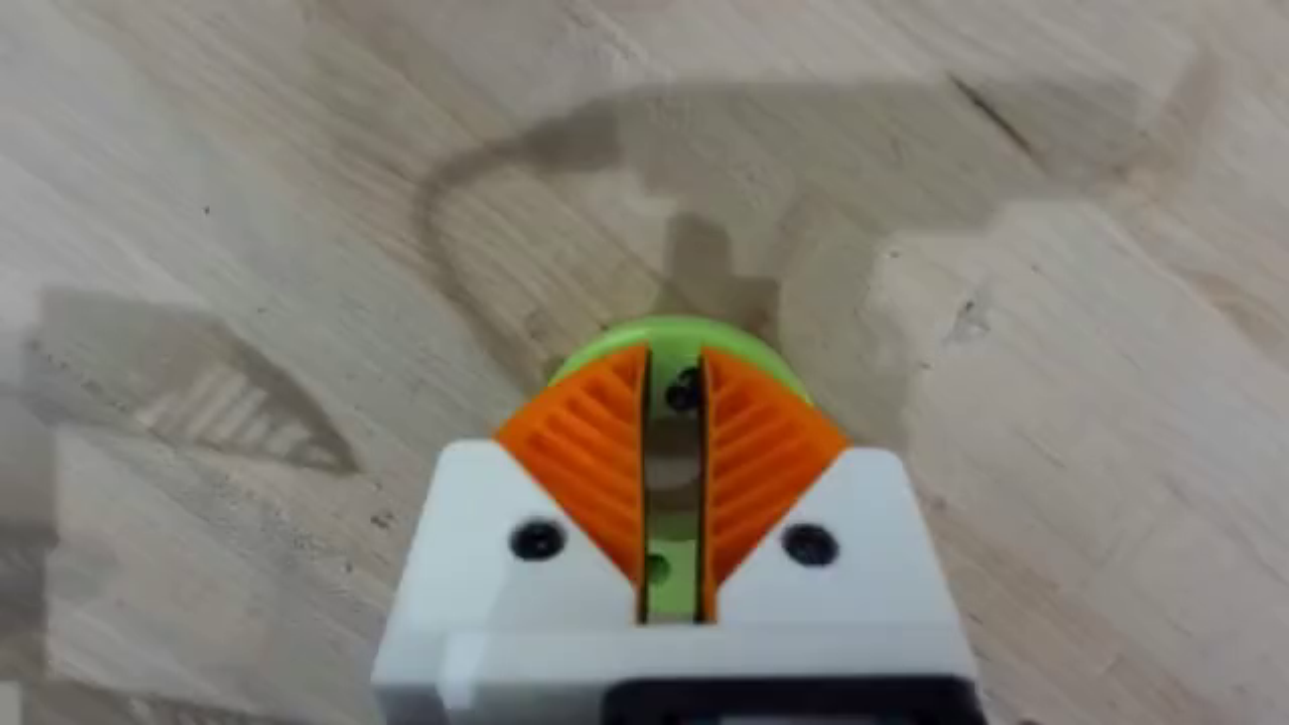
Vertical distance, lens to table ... 0.22 metres
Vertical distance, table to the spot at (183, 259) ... 0.00 metres
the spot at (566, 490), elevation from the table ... 0.10 metres
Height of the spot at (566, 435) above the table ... 0.09 metres
